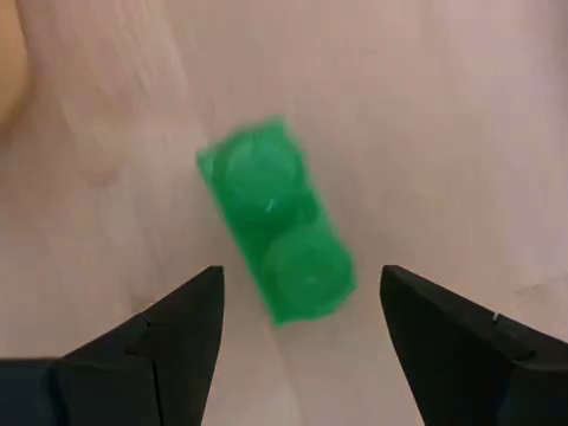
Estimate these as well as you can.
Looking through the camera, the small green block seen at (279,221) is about 11.9 cm away.
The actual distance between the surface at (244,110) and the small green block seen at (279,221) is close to 4.1 cm.
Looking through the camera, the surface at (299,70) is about 13.2 cm away.
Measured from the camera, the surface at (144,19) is 12.7 cm away.
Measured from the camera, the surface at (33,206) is 12.3 cm away.
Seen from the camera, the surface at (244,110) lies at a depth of 13.0 cm.
